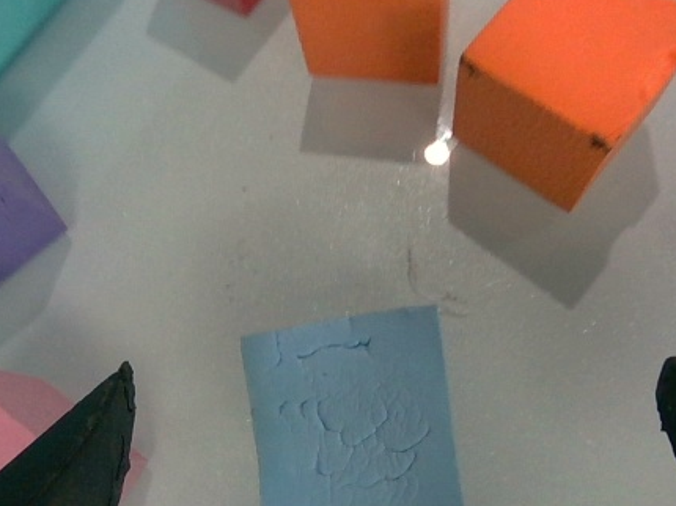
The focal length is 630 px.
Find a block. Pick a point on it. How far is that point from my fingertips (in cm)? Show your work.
Where the fingertips would meet: pixel (368, 379), depth ≈ 10.0 cm
Block: pixel (566, 69), depth ≈ 21.0 cm
Forward = object depth - fingertip depth = 21.0 - 10.0 = 11.0 cm
Right of the fingertips ≈ 7.6 cm
Down from the fingertips ≈ -7.9 cm
Distance = √(forward² + right² + down²) = √(11.0² + 7.6² + (-7.9)²) = 15.5 cm
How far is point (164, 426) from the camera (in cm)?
25.4
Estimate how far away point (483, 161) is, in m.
0.272
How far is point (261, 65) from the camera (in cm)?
30.6
